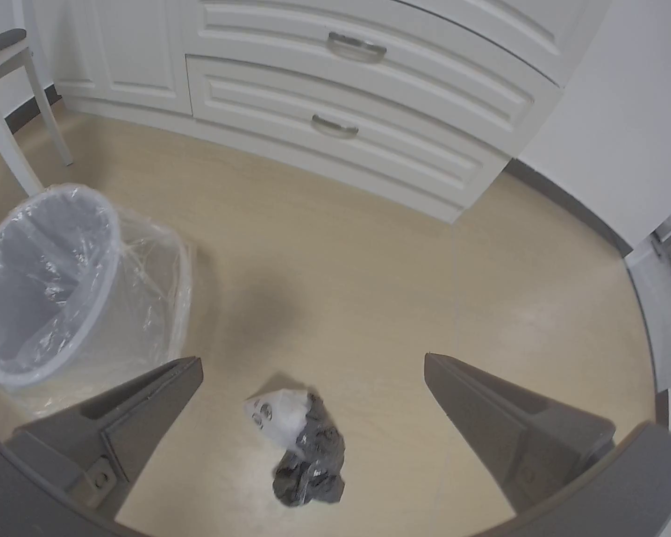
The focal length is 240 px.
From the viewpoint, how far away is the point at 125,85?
1.440 ft

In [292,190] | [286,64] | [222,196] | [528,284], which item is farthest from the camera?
[528,284]

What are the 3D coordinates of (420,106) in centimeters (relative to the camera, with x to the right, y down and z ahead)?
(17.5, -31.1, 40.3)

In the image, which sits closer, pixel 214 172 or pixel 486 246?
pixel 214 172

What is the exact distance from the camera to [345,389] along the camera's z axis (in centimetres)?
39.7

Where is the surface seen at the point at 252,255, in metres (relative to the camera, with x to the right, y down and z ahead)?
(-0.167, -0.024, 0.470)

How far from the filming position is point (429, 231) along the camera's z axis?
0.640 metres

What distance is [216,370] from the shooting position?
14.01 inches

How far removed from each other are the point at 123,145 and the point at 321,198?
0.647 meters

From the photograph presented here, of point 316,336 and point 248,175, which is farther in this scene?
point 248,175

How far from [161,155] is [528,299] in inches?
44.81

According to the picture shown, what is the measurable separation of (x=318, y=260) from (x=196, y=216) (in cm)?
29.1

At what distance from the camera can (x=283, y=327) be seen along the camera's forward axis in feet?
1.376

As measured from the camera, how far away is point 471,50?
0.292m

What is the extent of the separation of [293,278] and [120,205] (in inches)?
17.98

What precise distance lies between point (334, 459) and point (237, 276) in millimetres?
342

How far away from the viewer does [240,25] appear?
1.024 ft

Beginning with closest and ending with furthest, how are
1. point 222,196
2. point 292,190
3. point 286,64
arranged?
1. point 286,64
2. point 222,196
3. point 292,190

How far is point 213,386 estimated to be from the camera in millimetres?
343

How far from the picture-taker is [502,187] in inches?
36.09

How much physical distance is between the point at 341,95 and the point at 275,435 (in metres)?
0.607

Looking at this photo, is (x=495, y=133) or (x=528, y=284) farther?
(x=528, y=284)

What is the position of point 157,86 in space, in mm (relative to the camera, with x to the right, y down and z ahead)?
(-486, -494, 446)
